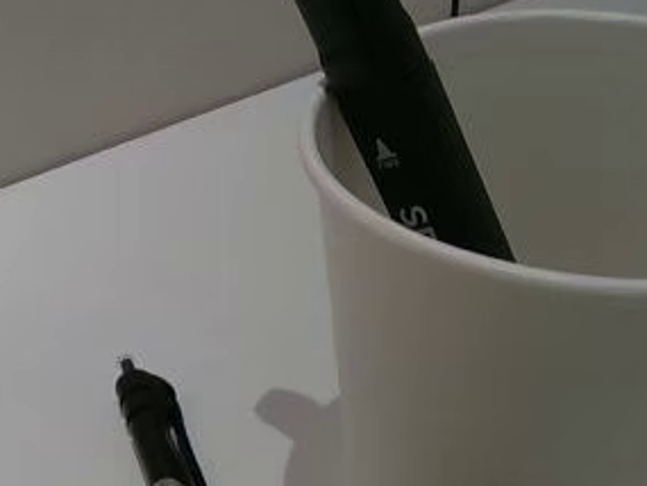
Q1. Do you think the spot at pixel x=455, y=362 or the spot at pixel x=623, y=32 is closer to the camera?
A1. the spot at pixel x=455, y=362

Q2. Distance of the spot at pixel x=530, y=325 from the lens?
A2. roughly 12.6 cm

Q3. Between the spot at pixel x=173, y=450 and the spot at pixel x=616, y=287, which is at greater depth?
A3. the spot at pixel x=173, y=450

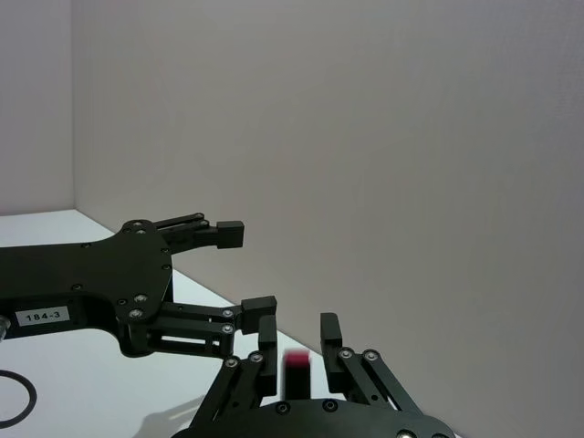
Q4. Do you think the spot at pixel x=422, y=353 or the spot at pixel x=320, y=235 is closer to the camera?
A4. the spot at pixel x=422, y=353

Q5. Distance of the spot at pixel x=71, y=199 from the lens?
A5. roughly 77.2 cm

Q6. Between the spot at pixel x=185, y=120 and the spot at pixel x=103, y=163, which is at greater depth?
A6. the spot at pixel x=103, y=163

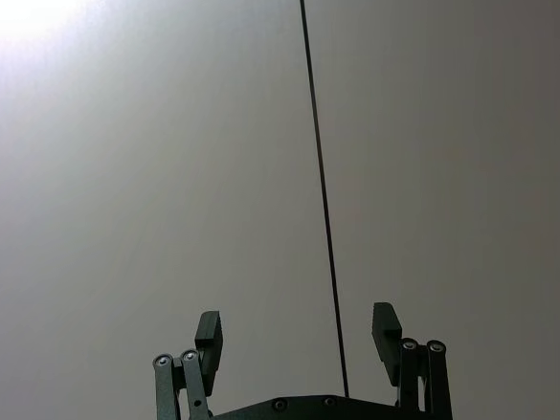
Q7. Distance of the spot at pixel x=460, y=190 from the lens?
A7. roughly 35.7 cm

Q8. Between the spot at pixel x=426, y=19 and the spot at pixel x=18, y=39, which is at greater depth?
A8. the spot at pixel x=18, y=39

